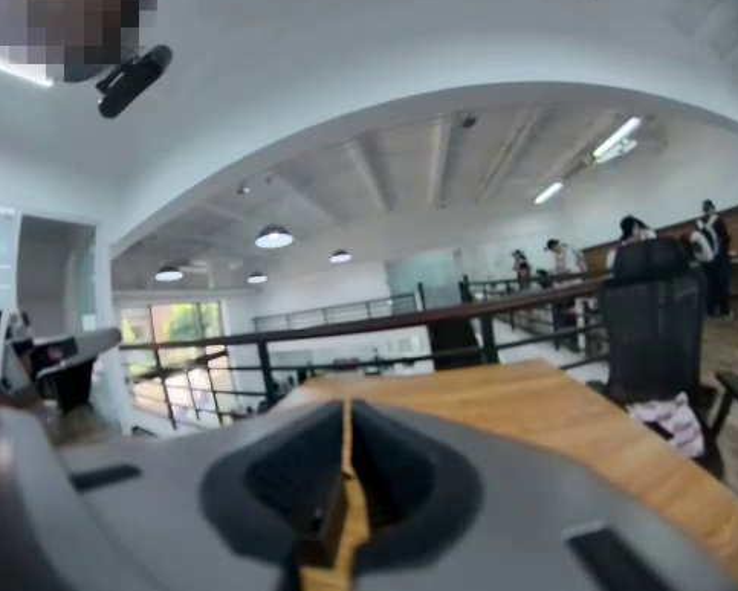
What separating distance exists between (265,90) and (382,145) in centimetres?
289.0

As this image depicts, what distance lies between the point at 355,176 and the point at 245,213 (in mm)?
2759

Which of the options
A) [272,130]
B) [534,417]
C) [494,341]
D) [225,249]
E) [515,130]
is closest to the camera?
[534,417]

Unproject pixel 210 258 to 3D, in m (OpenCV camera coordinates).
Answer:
(-3.974, -0.918, 4.952)

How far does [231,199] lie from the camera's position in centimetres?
416.5

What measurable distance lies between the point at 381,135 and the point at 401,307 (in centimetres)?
456.3

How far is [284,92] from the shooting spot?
3.983ft

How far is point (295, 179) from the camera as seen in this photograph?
4.13 metres

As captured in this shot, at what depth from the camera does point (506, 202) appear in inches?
226.71

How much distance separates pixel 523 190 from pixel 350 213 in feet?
15.69

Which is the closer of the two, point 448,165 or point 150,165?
point 150,165

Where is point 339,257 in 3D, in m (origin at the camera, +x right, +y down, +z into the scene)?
(-0.801, -1.069, 6.305)

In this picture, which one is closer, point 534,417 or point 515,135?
point 534,417

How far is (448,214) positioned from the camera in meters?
6.21

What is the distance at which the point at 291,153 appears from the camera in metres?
1.37

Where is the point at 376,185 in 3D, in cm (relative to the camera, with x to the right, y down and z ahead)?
(20.4, -251.6, 496.4)

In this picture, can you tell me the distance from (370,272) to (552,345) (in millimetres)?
4928

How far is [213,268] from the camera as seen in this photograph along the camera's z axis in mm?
5034

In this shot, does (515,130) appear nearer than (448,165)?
Yes

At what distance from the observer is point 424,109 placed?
45.20 inches

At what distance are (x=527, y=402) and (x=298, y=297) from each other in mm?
7074

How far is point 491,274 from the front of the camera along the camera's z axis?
19.425 ft

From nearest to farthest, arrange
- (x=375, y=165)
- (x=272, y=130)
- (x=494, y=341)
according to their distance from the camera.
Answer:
(x=494, y=341), (x=272, y=130), (x=375, y=165)
